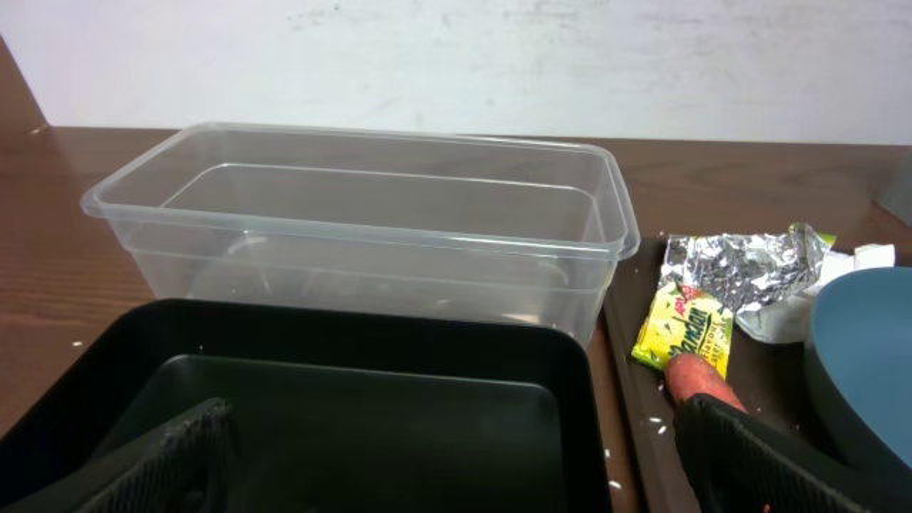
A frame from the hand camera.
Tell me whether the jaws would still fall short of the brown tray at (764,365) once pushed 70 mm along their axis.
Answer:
Yep
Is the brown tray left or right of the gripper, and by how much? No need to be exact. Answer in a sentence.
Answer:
I'd say 195 mm to the right.
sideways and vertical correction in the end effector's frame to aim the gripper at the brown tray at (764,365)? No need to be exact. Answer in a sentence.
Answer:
You'd move 195 mm to the right and 119 mm down.
